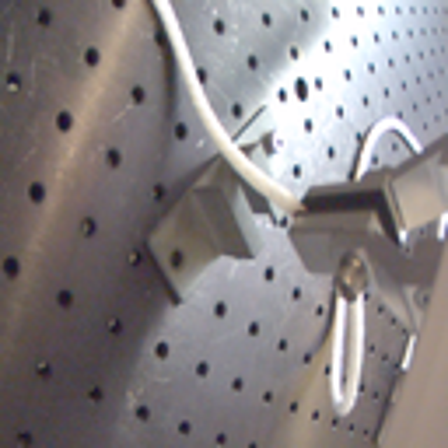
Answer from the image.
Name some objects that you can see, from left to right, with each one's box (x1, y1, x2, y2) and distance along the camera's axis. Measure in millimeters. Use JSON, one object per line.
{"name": "gray metal bracket", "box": [147, 108, 280, 301], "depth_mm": 167}
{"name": "white cable", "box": [154, 0, 301, 214], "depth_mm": 156}
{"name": "white cable", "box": [354, 116, 424, 182], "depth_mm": 270}

